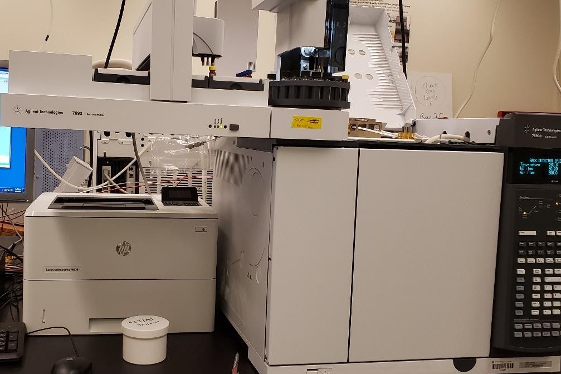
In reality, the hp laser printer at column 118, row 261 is 0.38 m wide.
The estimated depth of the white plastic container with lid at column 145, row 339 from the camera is 1.23 m.
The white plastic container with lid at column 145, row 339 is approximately 0.09 m in width.
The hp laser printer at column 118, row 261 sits 1.34 m from the camera.
